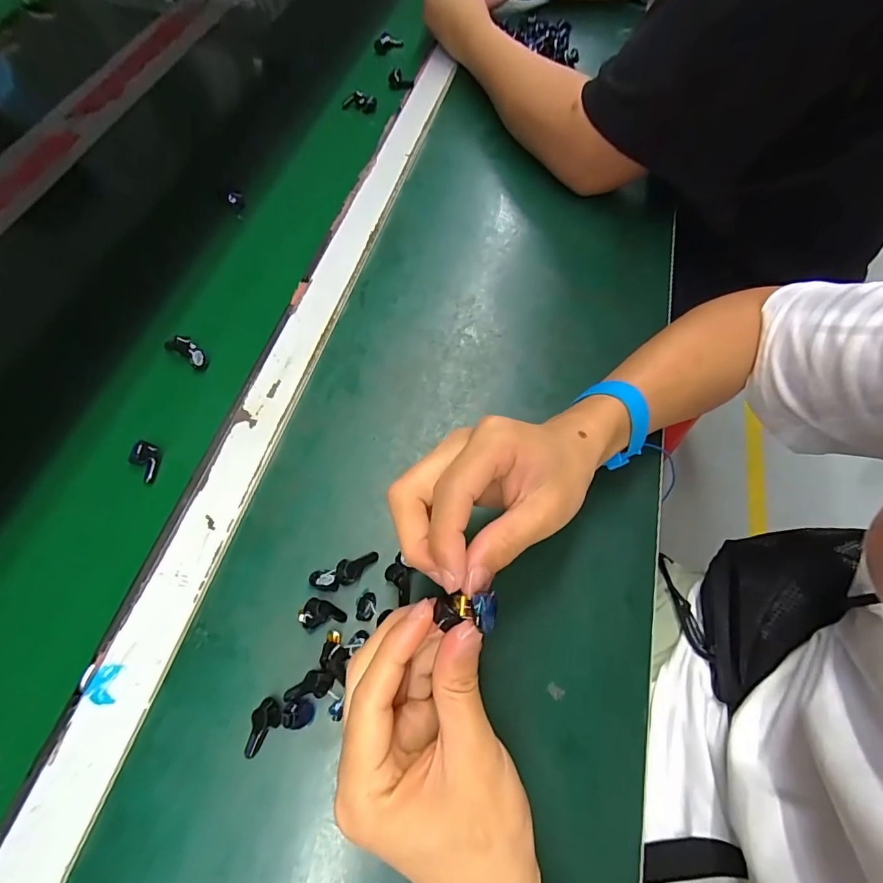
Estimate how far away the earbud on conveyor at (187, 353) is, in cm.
37.5
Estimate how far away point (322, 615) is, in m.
0.279
